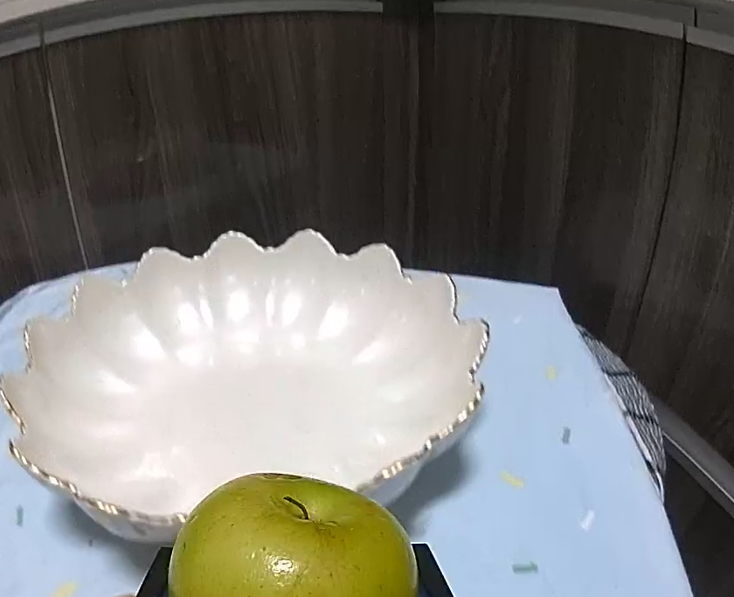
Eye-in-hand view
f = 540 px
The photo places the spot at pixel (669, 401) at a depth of 42.3 cm.
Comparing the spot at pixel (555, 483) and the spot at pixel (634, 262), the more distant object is the spot at pixel (634, 262).
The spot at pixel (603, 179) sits 45.5 cm from the camera.
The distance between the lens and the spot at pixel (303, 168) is 66.5 cm.
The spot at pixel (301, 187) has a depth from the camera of 67.5 cm.
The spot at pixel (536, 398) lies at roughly 35.6 cm from the camera.
